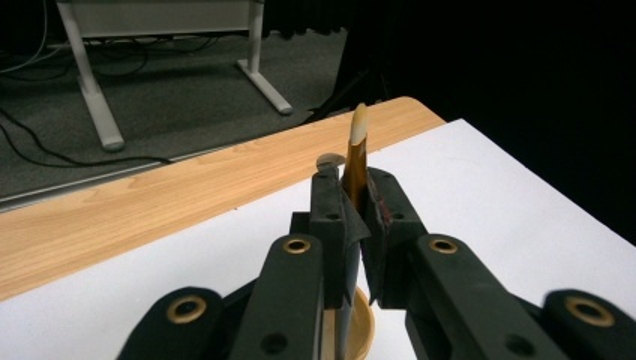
Along the viewing direction, how far away is pixel (78,299)? Answer in inches. Answer in JSON. -> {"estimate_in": 9.2}
Along the viewing direction, how far away is pixel (89,225)? Answer in inches. Answer in JSON. -> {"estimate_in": 11.5}
Along the viewing direction, how far away is pixel (36,21)? Answer in inches. Answer in JSON. -> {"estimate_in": 52.2}
Along the viewing direction, how far away is pixel (543,125)? Answer in inches. Answer in JSON. -> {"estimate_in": 27.7}
